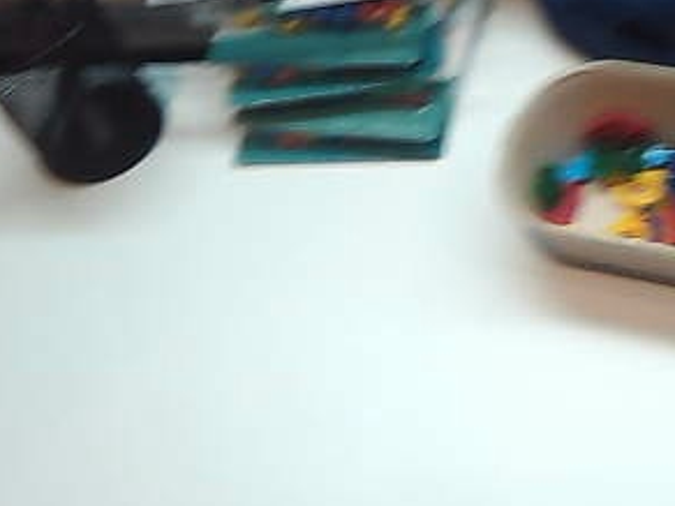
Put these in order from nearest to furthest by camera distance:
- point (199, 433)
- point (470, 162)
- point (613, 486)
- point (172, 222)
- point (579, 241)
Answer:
point (613, 486) < point (579, 241) < point (199, 433) < point (470, 162) < point (172, 222)

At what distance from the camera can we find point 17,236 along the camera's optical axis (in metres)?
0.654

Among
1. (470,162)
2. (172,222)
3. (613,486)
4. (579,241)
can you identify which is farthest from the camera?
(172,222)

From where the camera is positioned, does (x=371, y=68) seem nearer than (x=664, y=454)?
No

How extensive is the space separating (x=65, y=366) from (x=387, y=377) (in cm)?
17.7

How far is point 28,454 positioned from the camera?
558 mm

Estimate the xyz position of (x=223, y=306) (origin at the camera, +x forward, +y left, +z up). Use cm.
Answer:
(57.7, 6.0, -2.8)

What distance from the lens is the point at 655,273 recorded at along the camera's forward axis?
19.22 inches

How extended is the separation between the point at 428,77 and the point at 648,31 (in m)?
0.127

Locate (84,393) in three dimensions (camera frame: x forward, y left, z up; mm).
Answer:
(569, 127, -72)

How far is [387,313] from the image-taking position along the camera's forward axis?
21.29 inches

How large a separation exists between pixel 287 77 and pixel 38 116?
14.4 cm

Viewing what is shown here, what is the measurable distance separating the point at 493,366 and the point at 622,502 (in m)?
0.093

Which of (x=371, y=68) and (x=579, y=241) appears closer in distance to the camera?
(x=579, y=241)

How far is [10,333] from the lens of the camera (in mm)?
609

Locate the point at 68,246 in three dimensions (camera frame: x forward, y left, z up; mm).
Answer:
(637, 152, 4)

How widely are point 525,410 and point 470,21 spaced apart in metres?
0.263

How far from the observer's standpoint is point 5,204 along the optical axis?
0.673 m

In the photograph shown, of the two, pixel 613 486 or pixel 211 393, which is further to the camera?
pixel 211 393

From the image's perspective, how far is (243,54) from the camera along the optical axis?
63.2 cm

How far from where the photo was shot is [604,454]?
459 mm

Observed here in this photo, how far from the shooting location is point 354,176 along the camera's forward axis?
1.980 feet

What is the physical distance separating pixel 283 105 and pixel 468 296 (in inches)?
6.87
